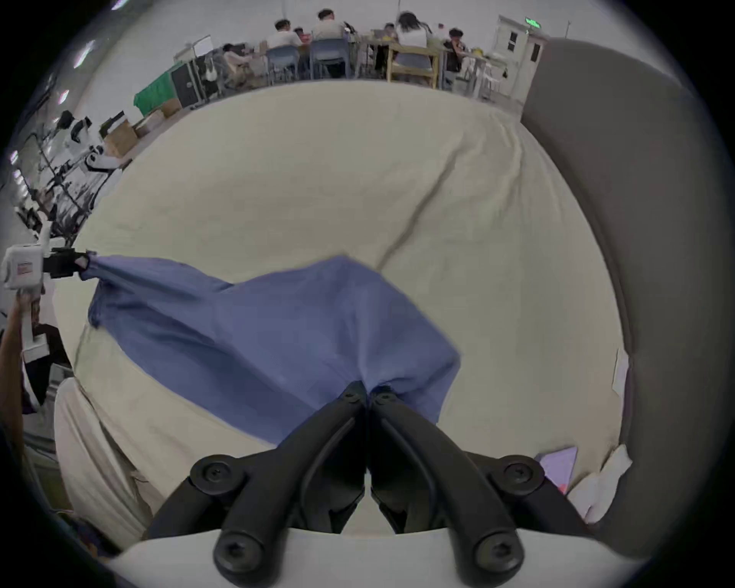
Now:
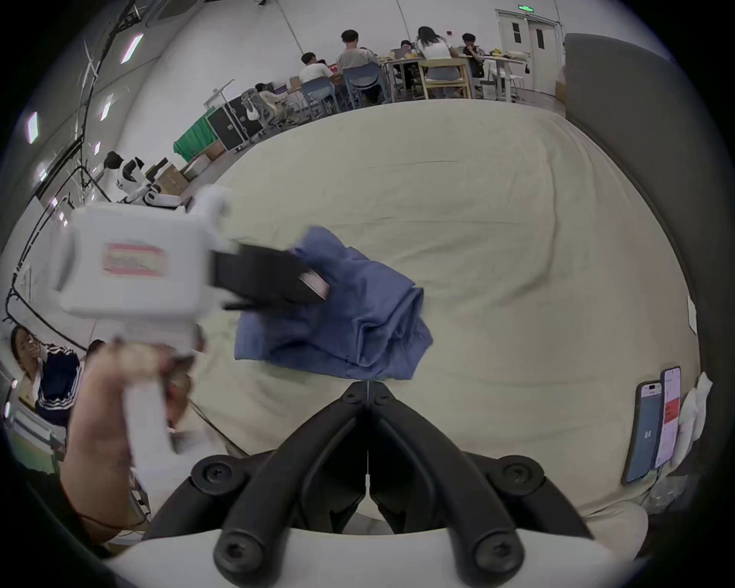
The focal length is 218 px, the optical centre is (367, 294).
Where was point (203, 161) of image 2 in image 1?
[157, 117]
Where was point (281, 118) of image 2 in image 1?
[239, 81]
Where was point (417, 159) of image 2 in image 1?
[290, 142]
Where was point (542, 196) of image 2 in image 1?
[412, 193]
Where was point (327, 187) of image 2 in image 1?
[198, 173]
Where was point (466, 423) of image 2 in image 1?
[218, 449]
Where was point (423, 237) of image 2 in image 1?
[234, 240]
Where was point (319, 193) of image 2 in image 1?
[190, 180]
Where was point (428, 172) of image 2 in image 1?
[288, 158]
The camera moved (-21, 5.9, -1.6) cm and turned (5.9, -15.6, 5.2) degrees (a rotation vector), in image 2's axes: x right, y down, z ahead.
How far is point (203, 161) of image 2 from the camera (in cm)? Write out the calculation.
Match in image 1: (157, 117)
Lens distortion: too large to triangulate
Depth ≈ 467.4 cm
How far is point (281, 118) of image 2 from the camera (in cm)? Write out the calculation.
Match in image 1: (239, 81)
Lens distortion: too large to triangulate
Depth ≈ 271.2 cm
